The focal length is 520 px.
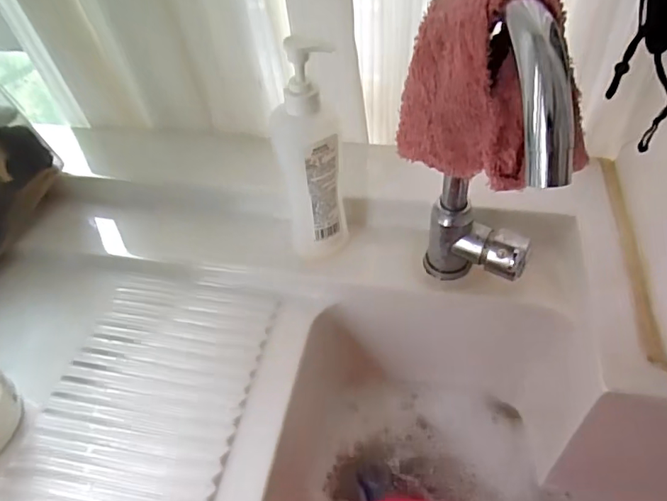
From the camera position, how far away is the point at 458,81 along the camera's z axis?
319 mm

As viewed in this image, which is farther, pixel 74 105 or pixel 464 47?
pixel 74 105

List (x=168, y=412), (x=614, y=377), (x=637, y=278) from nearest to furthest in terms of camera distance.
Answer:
(x=614, y=377), (x=637, y=278), (x=168, y=412)

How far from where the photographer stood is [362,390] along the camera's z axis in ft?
1.913

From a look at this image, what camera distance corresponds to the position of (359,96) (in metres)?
0.587

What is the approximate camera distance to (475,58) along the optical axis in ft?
0.990

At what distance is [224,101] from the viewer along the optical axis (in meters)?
0.629

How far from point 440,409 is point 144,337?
342 millimetres

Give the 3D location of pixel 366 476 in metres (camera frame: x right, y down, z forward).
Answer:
(0.035, 0.237, 0.551)

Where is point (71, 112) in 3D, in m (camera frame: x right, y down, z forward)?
(-0.340, -0.179, 0.680)

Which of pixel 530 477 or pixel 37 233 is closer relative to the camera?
pixel 530 477

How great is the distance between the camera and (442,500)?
0.514 metres

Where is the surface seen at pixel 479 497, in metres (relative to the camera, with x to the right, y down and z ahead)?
(0.143, 0.241, 0.514)

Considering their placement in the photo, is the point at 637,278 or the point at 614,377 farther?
the point at 637,278

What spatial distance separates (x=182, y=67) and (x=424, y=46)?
346mm

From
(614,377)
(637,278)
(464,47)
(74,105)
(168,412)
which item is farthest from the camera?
(74,105)

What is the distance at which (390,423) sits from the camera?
1.881ft

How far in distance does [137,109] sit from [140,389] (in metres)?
0.344

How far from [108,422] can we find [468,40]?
0.479 meters

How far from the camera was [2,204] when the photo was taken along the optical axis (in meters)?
0.577

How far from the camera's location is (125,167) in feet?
2.405

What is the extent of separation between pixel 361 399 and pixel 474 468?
135 mm

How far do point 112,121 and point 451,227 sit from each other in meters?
0.465
